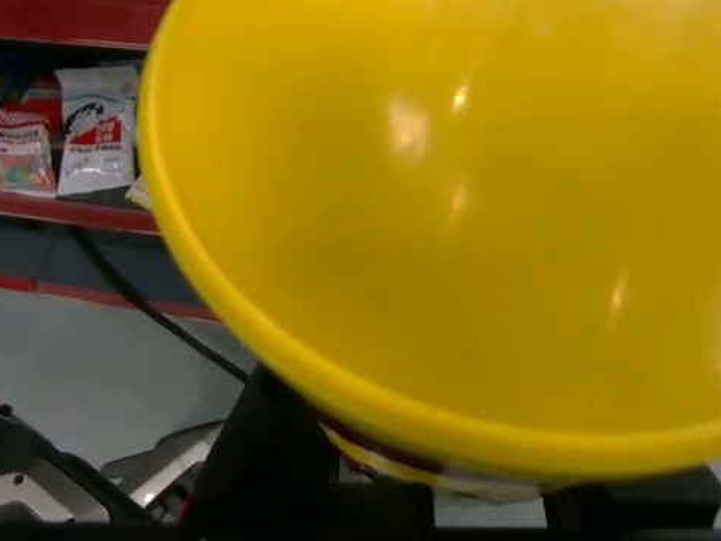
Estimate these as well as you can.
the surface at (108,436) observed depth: 1.18 metres
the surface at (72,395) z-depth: 1.23 metres
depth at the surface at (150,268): 1.23 metres
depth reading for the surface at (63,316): 1.30 metres
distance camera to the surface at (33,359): 1.28 metres
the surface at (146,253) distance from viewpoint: 1.25 metres
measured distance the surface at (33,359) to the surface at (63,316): 0.13 metres
